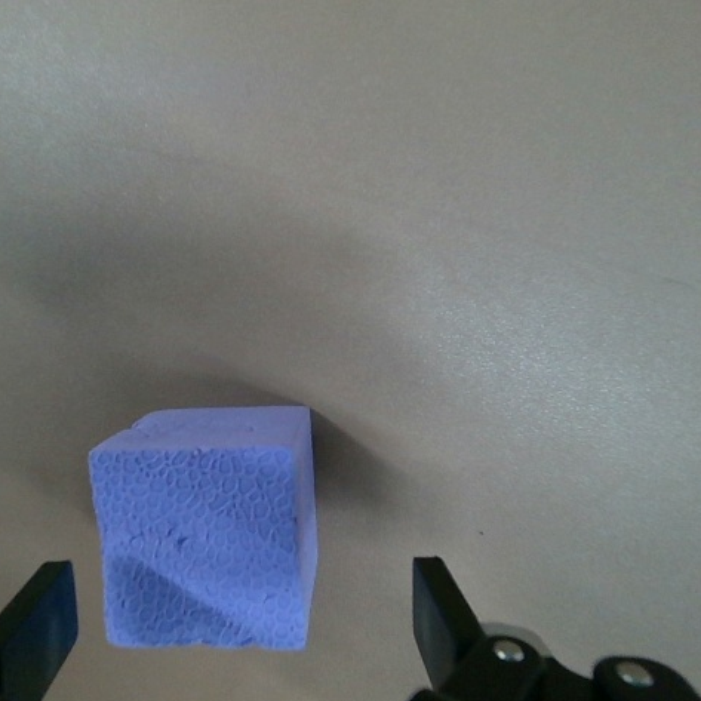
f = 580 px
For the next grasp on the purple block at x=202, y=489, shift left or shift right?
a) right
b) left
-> b) left
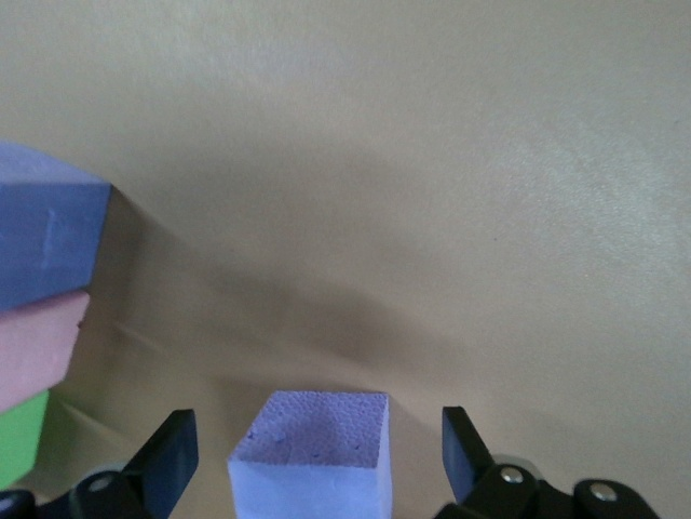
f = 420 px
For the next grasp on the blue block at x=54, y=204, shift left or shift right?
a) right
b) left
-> b) left
